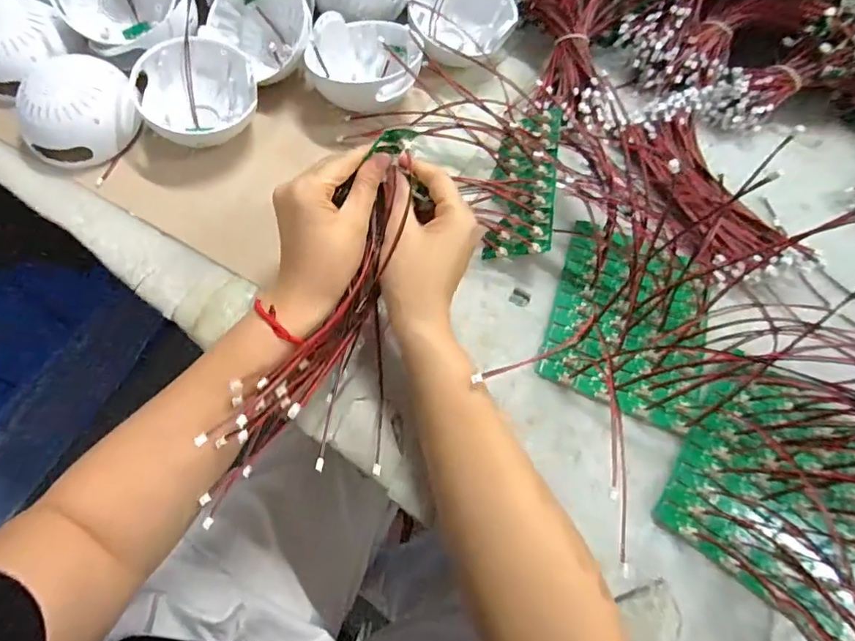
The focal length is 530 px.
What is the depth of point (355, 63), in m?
0.520
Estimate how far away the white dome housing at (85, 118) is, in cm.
50.6
